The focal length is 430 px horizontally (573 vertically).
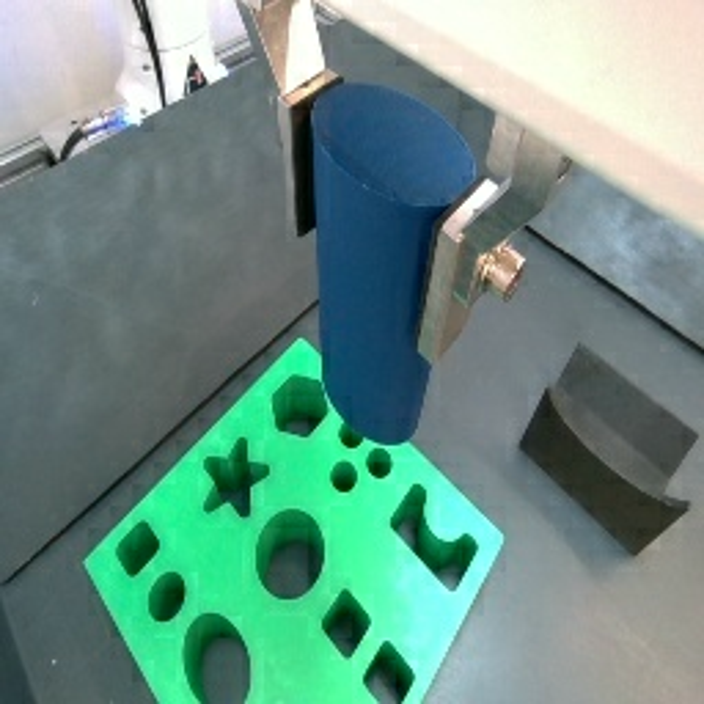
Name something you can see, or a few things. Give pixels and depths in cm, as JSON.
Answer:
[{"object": "green board", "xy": [358, 523], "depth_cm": 33.8}]

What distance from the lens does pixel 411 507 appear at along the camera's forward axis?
1.219ft

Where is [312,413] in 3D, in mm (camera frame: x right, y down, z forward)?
(-32, 44, 435)

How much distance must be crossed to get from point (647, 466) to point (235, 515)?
0.382m

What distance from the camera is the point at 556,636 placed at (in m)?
0.343

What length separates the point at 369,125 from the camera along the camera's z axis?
13.8 cm

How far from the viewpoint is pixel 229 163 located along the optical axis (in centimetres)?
44.4

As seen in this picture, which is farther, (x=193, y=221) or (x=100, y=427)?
(x=193, y=221)

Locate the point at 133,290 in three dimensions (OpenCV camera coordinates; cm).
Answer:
(-19.7, -4.6, 40.2)

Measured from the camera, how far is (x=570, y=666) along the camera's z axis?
0.333 metres

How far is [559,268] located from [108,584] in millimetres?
553

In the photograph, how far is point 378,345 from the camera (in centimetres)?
15.7

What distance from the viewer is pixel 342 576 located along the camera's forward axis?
318 mm

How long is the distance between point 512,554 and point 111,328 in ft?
1.283

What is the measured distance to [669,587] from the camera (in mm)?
361

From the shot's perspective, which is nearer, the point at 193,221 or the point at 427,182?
the point at 427,182

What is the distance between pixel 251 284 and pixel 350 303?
13.48 inches
